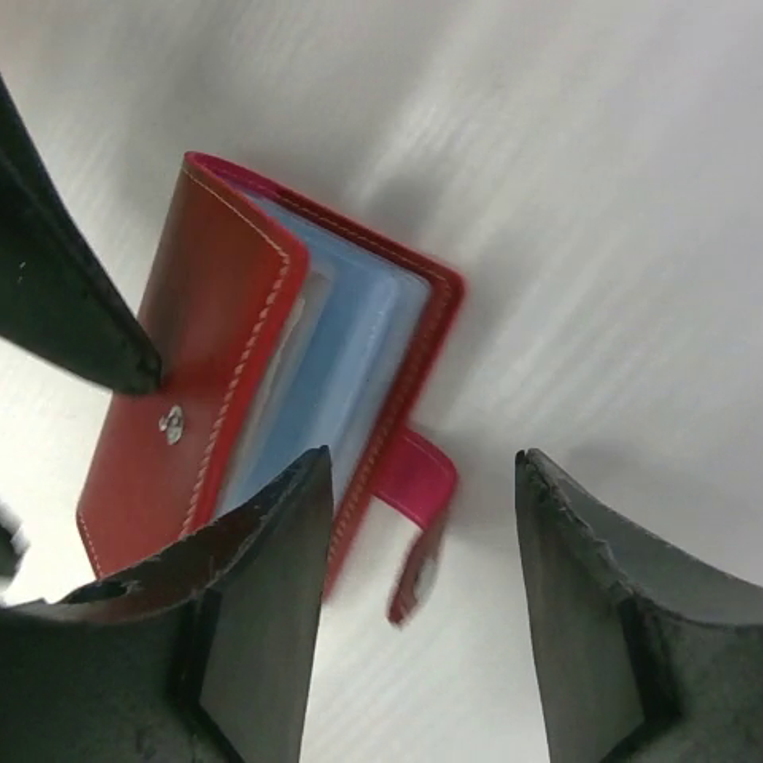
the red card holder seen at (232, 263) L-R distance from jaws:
left: 38 millimeters
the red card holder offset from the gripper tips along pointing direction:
25 millimeters
